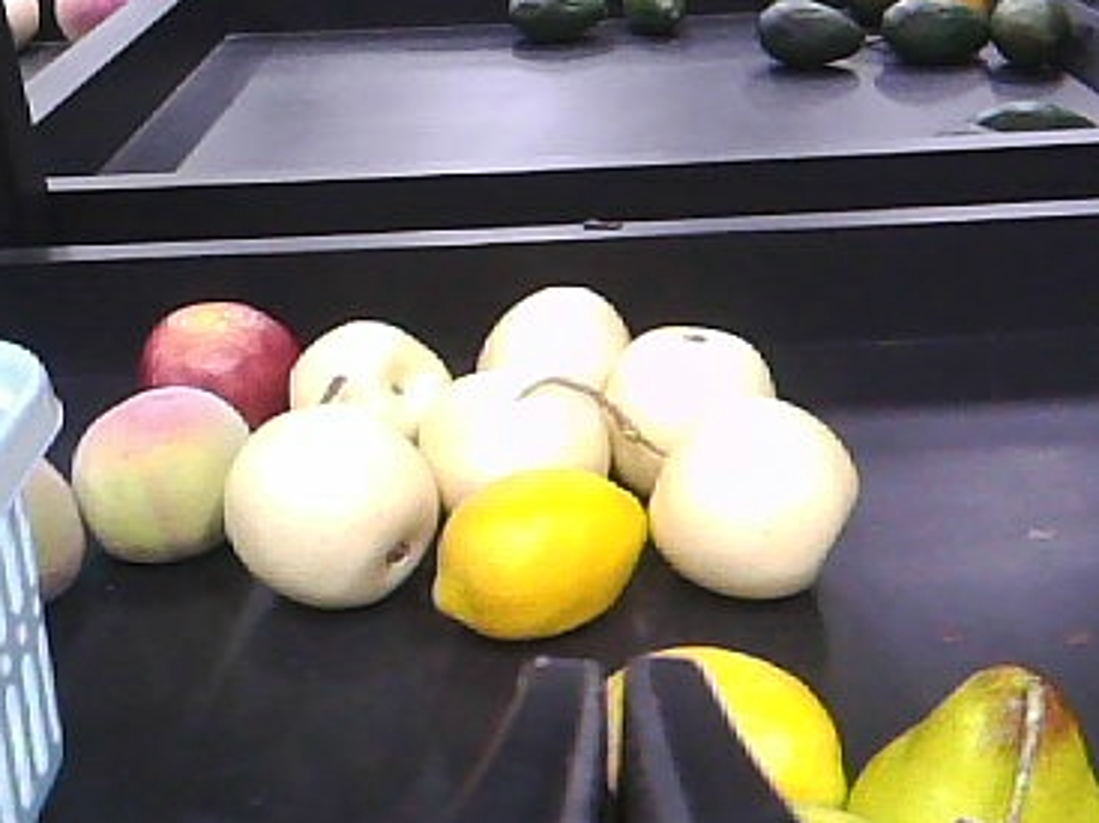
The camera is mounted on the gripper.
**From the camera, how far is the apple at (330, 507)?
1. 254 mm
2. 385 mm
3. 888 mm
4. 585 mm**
4.

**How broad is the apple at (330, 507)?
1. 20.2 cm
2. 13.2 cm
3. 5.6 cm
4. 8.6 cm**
4.

